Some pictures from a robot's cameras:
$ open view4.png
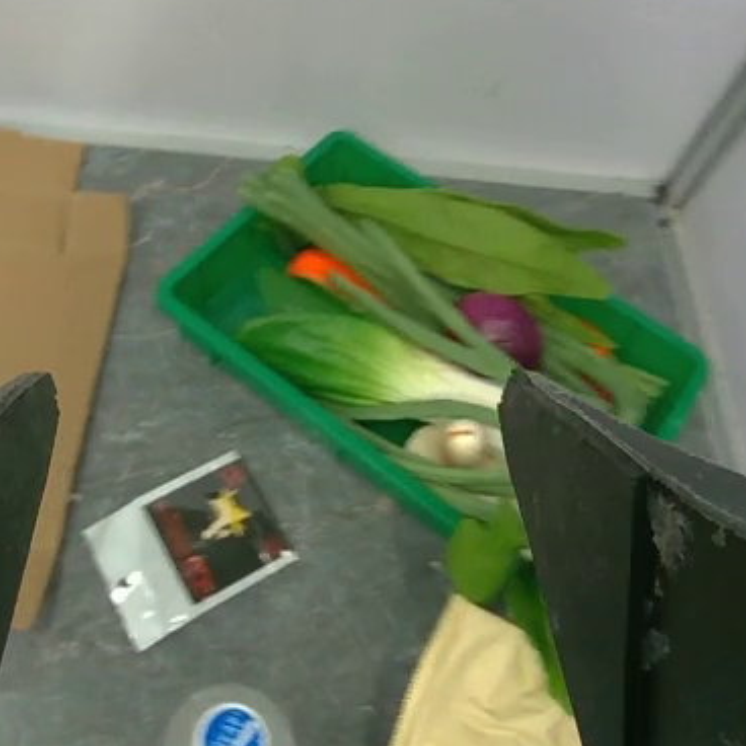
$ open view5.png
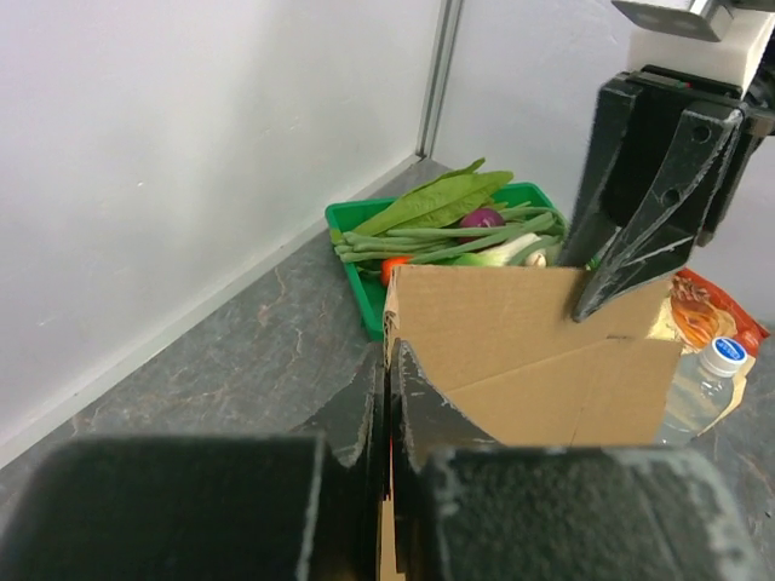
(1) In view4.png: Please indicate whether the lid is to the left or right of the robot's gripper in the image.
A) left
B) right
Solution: A
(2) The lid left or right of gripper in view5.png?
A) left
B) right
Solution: B
